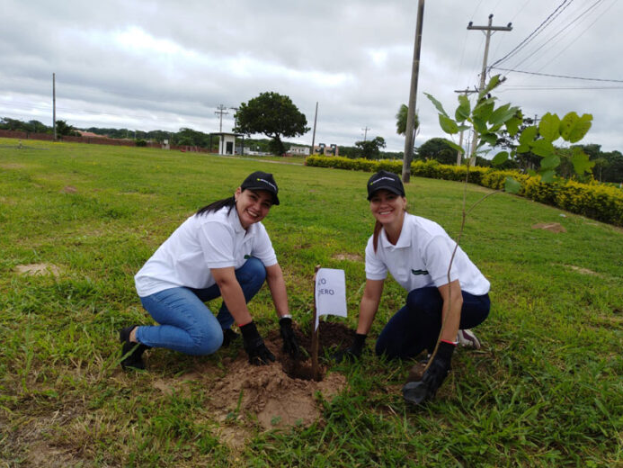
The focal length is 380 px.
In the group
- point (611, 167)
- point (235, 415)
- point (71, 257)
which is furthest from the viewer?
point (611, 167)

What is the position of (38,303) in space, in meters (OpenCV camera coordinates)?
(-1.97, 0.50, 2.77)

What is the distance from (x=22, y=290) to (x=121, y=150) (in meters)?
26.4

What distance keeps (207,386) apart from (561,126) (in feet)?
6.70

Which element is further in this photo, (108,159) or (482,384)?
(108,159)

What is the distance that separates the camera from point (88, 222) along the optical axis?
17.2 feet

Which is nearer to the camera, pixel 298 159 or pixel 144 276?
pixel 144 276

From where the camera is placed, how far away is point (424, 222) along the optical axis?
2083 mm

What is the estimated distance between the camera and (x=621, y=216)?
8.84 metres

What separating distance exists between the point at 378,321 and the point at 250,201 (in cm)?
145

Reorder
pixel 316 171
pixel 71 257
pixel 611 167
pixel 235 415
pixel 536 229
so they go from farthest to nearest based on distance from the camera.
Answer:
1. pixel 611 167
2. pixel 316 171
3. pixel 536 229
4. pixel 71 257
5. pixel 235 415

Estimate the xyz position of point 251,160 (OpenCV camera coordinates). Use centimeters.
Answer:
(-485, -590, 3090)

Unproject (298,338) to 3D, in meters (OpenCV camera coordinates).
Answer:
(-0.09, 0.72, 2.63)

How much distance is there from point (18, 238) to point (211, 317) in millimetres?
3522

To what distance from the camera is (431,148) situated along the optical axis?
2007 inches

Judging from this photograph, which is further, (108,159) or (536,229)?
(108,159)

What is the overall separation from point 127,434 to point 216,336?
61 centimetres

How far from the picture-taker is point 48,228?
15.8ft

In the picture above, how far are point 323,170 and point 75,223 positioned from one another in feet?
66.7

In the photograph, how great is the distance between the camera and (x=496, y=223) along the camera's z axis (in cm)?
752

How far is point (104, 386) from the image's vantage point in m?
2.00

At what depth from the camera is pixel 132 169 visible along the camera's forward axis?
11757 mm

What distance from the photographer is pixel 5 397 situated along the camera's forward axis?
6.06 feet
